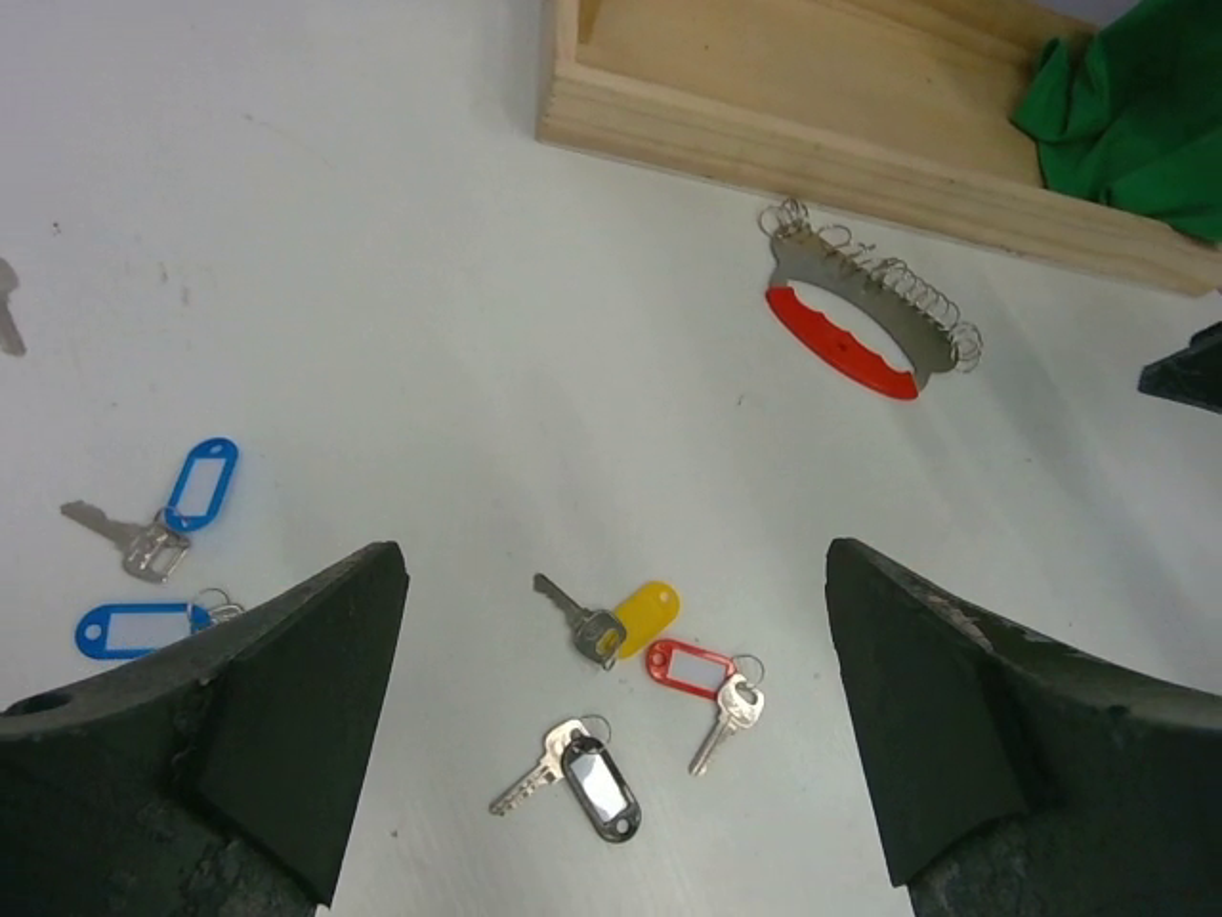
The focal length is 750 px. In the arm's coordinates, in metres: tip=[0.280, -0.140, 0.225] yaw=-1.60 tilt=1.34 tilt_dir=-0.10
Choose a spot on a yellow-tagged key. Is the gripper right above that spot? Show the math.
Yellow-tagged key: pixel (646, 612)
Where the gripper would land: (479, 698)
Error right in the picture ≈ 0.078 m
Error up in the picture ≈ 0.043 m
Picture right, in the arm's axes = (cos(yaw), sin(yaw)) = (cos(-1.60), sin(-1.60)) = (-0.029, -1.000)
Picture up, in the arm's axes = (-sin(yaw), cos(yaw)) = (1.000, -0.029)
Move = error right × picture right + error up × picture up = 0.078 × (-0.029, -1.000) + 0.043 × (1.000, -0.029) = (0.041, -0.079) m
New position = tip + move = (0.280, -0.140) + (0.041, -0.079) = (0.321, -0.219) m
Length of the move = √(0.041² + (-0.079)²) = 0.089 m
Lined up (within 0.02 m)? 0.089 ≥ 0.02, so no
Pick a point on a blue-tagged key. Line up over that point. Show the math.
Blue-tagged key: pixel (201, 486)
Where the gripper would land: (479, 698)
Error right in the picture ≈ -0.127 m
Error up in the picture ≈ 0.081 m
Picture right, in the arm's axes = (cos(yaw), sin(yaw)) = (cos(-1.60), sin(-1.60)) = (-0.029, -1.000)
Picture up, in the arm's axes = (-sin(yaw), cos(yaw)) = (1.000, -0.029)
Move = error right × picture right + error up × picture up = -0.127 × (-0.029, -1.000) + 0.081 × (1.000, -0.029) = (0.085, 0.125) m
New position = tip + move = (0.280, -0.140) + (0.085, 0.125) = (0.365, -0.015) m
Length of the move = √(0.085² + 0.125²) = 0.151 m
Already lined up (within 0.02 m)? 0.151 ≥ 0.02, so no
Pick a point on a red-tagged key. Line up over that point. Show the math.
Red-tagged key: pixel (684, 667)
Where the gripper would land: (479, 698)
Error right in the picture ≈ 0.097 m
Error up in the picture ≈ 0.017 m
Picture right, in the arm's axes = (cos(yaw), sin(yaw)) = (cos(-1.60), sin(-1.60)) = (-0.029, -1.000)
Picture up, in the arm's axes = (-sin(yaw), cos(yaw)) = (1.000, -0.029)
Move = error right × picture right + error up × picture up = 0.097 × (-0.029, -1.000) + 0.017 × (1.000, -0.029) = (0.014, -0.097) m
New position = tip + move = (0.280, -0.140) + (0.014, -0.097) = (0.294, -0.237) m
Length of the move = √(0.014² + (-0.097)²) = 0.098 m
Already lined up (within 0.02 m)? 0.098 ≥ 0.02, so no
